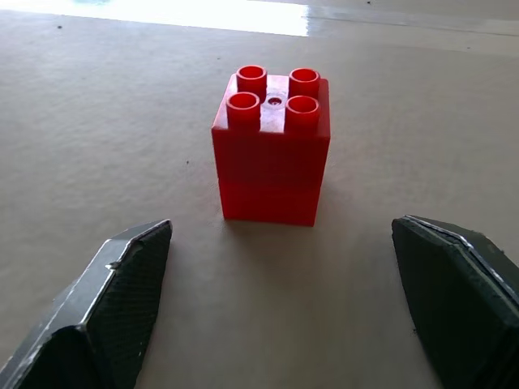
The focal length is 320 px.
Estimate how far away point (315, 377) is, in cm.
7.8
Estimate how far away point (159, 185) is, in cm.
12.1
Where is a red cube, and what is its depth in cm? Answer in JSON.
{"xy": [273, 146], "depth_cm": 8.8}
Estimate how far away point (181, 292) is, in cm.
9.3
